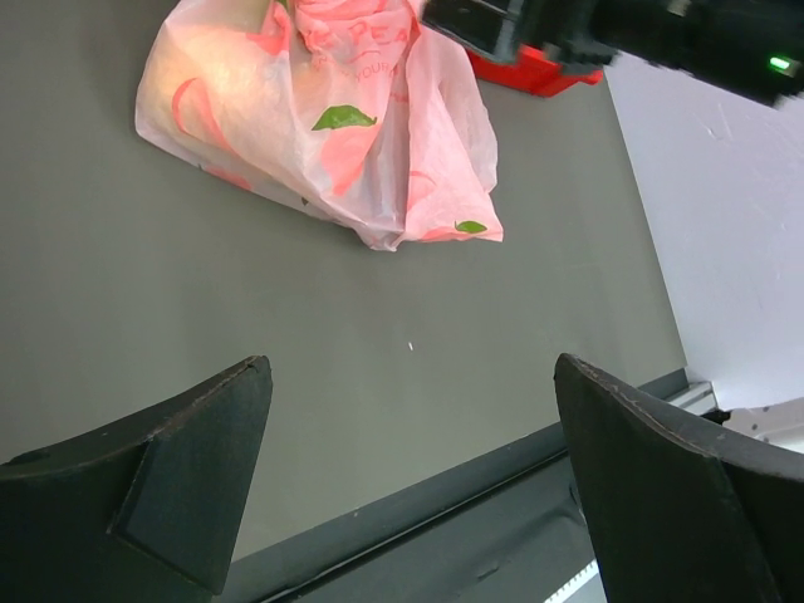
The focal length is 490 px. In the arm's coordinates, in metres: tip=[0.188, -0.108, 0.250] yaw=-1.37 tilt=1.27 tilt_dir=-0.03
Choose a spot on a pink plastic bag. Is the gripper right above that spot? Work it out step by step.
Pink plastic bag: pixel (339, 101)
Going straight down, the gripper lands at: (200, 420)
Offset right in the image ≈ 0.034 m
Offset up in the image ≈ 0.204 m
Image right, in the arm's axes = (cos(yaw), sin(yaw)) = (cos(-1.37), sin(-1.37)) = (0.199, -0.980)
Image up, in the arm's axes = (-sin(yaw), cos(yaw)) = (0.980, 0.199)
Move = offset right · image right + offset up · image up = 0.034 · (0.199, -0.980) + 0.204 · (0.980, 0.199) = (0.207, 0.007) m
Goal = tip + move = (0.188, -0.108) + (0.207, 0.007) = (0.395, -0.101) m
Length of the move = √(0.207² + 0.007²) = 0.207 m
Lined up (within 0.02 m)? 0.207 ≥ 0.02, so no
